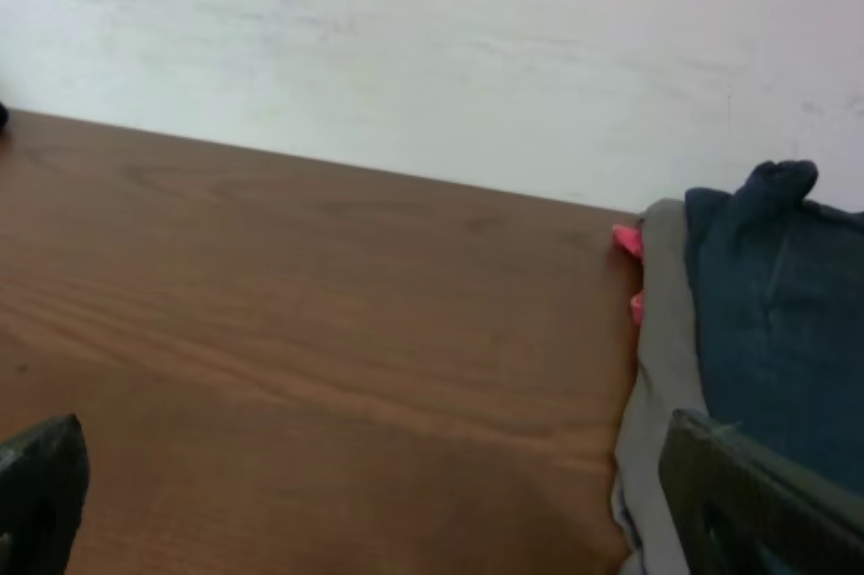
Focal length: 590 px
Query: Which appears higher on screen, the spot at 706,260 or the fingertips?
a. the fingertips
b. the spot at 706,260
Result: b
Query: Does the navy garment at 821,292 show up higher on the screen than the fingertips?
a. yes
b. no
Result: a
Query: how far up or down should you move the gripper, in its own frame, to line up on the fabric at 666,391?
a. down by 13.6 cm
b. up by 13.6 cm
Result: a
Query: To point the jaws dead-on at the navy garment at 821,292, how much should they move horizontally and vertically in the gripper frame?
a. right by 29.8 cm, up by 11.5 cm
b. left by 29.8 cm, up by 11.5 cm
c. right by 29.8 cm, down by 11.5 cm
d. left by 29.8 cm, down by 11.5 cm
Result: c
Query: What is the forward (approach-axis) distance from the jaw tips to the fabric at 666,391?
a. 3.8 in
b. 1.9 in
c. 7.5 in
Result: c
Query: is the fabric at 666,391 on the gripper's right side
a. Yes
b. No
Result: a
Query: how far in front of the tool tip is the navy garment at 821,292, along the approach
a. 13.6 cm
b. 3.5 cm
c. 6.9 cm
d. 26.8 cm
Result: d
